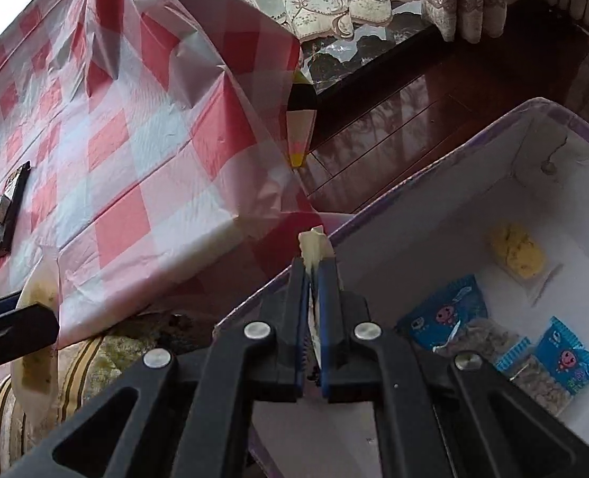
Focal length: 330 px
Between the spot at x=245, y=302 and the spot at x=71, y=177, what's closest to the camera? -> the spot at x=245, y=302
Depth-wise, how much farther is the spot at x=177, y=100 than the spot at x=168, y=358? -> 166 mm
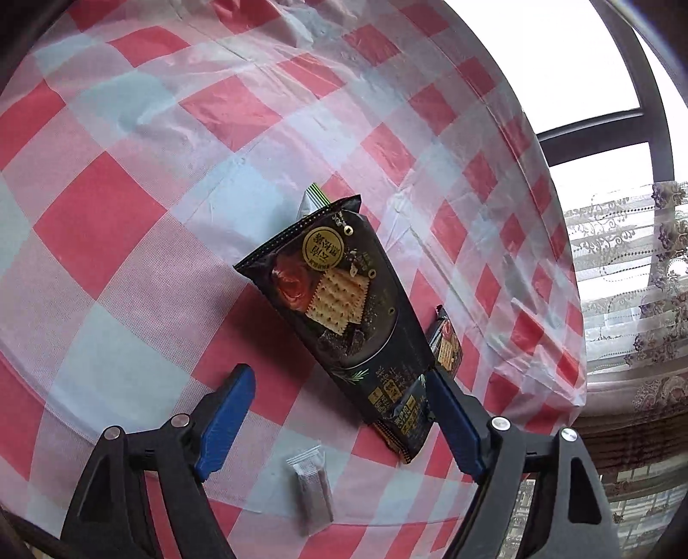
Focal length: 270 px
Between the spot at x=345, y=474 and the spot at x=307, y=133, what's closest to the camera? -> the spot at x=345, y=474
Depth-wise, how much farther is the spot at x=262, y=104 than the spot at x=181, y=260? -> 39 mm
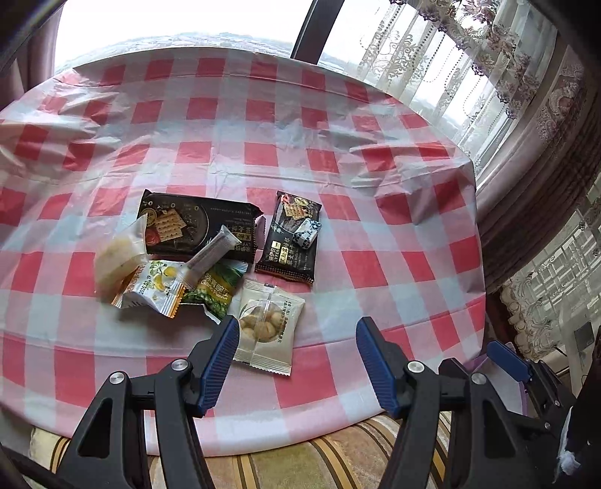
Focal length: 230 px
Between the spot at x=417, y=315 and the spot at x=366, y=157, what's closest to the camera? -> the spot at x=417, y=315
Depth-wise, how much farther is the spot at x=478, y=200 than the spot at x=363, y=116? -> 417 mm
